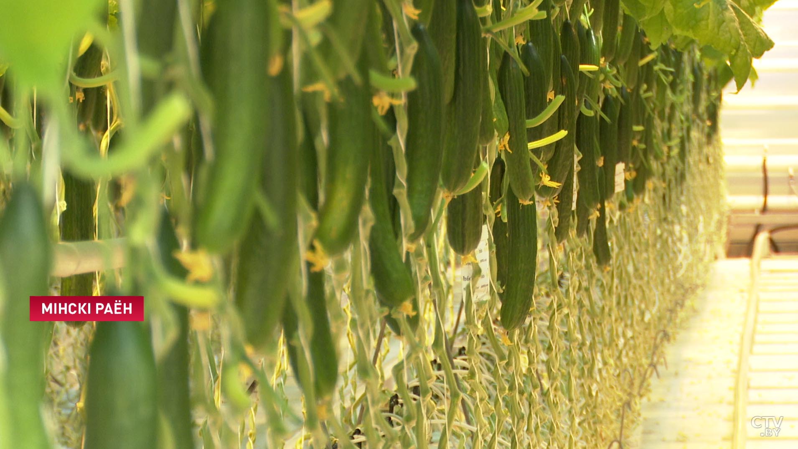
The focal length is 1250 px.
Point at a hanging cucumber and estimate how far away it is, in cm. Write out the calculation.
Position in the image: (265, 235)
Endpoints: (258, 346), (287, 70)
Apparent size = √((287 - 258)² + (346 - 70)²) = 278 px
Physical size ≈ 19.5 cm
Depth = focal length × physical size / apparent size = 1250 × 19.5 / 278 = 87.7 cm
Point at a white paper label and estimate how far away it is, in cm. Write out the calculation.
Position in the image: (469, 271)
Endpoints: (463, 299), (487, 225)
Apparent size = √((487 - 463)² + (299 - 225)²) = 78 px
Physical size ≈ 10.4 cm
Depth = focal length × physical size / apparent size = 1250 × 10.4 / 78 = 166.7 cm
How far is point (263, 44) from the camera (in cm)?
84.5
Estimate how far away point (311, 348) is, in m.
0.973
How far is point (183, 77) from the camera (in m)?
0.813
